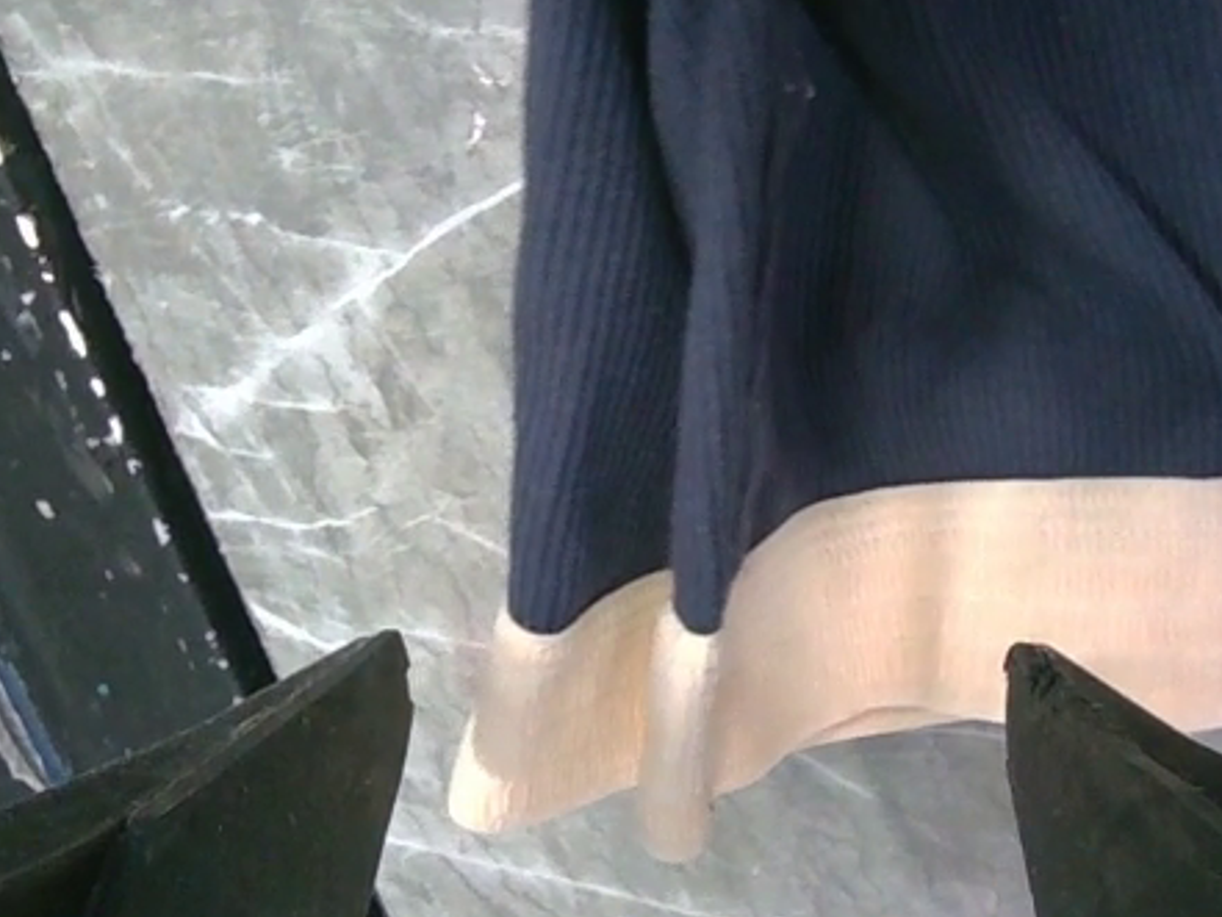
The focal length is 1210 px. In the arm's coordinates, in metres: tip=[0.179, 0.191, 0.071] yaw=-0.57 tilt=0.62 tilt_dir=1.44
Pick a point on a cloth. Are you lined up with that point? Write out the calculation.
Cloth: pixel (918, 430)
Where the gripper would land if lowered vertically: (705, 655)
Gap right in the image ≈ 0.018 m
Gap up in the image ≈ 0.018 m
Image right, in the arm's axes = (cos(yaw), sin(yaw)) = (cos(-0.57), sin(-0.57)) = (0.842, -0.540)
Image up, in the arm's axes = (-sin(yaw), cos(yaw)) = (0.540, 0.842)
Move = gap right × image right + gap up × image up = 0.018 × (0.842, -0.540) + 0.018 × (0.540, 0.842) = (0.025, 0.005) m
Goal = tip + move = (0.179, 0.191) + (0.025, 0.005) = (0.204, 0.196) m
Distance to move = √(0.025² + 0.005²) = 0.025 m
Lined up (within 0.02 m)? 0.025 ≥ 0.02, so no
